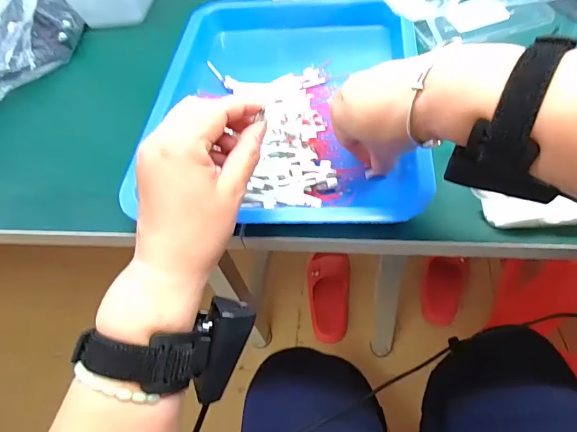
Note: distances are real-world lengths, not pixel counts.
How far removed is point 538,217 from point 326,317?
77.0 cm

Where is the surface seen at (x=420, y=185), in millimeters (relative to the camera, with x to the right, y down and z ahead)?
(108, -25, 327)

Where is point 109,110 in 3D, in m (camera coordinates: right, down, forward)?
(-0.276, -0.164, 0.681)

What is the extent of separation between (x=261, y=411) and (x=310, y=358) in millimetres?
88

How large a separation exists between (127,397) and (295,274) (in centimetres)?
86.0

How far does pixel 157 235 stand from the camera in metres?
0.256

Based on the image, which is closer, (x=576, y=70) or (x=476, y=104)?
(x=576, y=70)

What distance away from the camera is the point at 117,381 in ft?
0.809

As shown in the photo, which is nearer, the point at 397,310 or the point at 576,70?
the point at 576,70

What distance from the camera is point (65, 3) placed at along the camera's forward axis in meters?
0.561

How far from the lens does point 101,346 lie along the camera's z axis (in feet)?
0.832

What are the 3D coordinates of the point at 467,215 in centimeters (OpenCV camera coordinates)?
(15.5, 0.0, 34.4)

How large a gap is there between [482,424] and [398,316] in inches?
21.37

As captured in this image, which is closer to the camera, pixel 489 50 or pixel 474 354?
pixel 489 50

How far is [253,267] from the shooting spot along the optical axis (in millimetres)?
981

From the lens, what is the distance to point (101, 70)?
0.634 meters

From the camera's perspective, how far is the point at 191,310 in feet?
0.863

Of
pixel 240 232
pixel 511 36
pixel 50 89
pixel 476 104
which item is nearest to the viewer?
pixel 476 104

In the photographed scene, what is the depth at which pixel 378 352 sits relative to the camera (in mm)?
981

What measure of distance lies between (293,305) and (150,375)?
2.758 feet

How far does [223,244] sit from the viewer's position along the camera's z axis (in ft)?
0.915

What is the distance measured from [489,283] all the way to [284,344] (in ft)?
1.823

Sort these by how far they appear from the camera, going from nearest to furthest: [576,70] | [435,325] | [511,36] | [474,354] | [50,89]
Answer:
[576,70] < [511,36] < [474,354] < [50,89] < [435,325]
